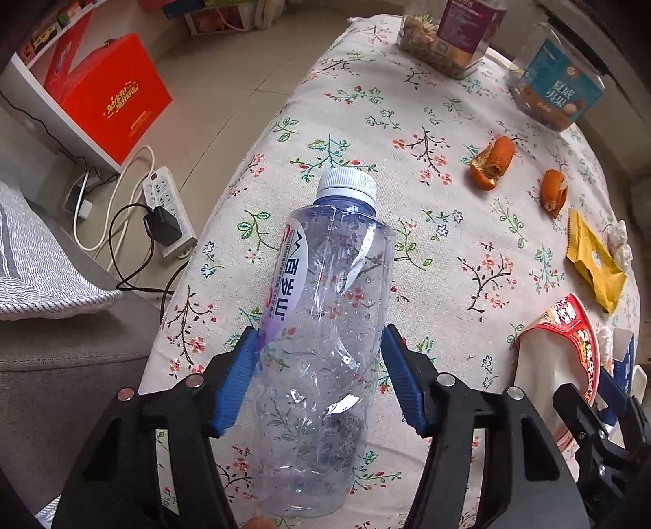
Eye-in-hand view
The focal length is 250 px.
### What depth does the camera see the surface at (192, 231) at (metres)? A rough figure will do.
About 0.42 m from the camera.

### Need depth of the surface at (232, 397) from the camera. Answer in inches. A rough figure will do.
The depth is 3 in.

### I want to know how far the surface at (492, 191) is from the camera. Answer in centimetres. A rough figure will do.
It's about 16 cm away.

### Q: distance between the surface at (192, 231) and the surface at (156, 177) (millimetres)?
About 172 mm, straight-line.

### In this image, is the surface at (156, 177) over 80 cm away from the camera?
No

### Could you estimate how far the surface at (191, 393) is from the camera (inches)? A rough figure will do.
It's roughly 3 in from the lens.

